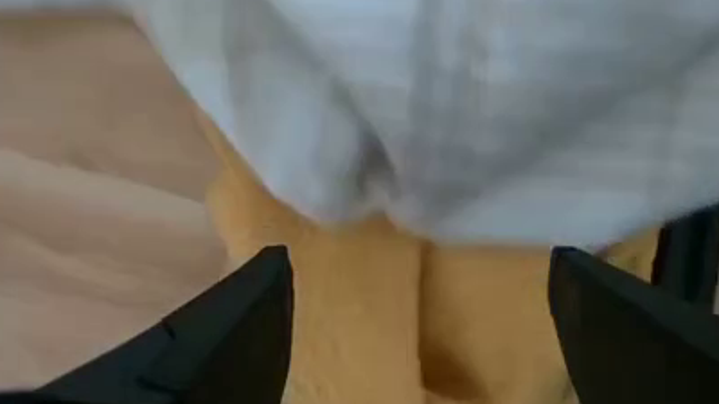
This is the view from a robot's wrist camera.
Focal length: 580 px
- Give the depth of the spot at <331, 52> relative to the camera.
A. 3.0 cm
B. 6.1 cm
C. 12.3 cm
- C.
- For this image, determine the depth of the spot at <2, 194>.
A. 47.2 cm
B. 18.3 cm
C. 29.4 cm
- B.
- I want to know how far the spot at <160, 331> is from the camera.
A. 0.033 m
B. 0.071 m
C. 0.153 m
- B.
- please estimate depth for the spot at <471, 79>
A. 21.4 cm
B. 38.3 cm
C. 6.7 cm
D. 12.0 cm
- D.
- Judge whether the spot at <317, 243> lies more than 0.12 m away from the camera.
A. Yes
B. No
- A.
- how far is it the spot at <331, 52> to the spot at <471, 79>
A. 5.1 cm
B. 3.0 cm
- B.
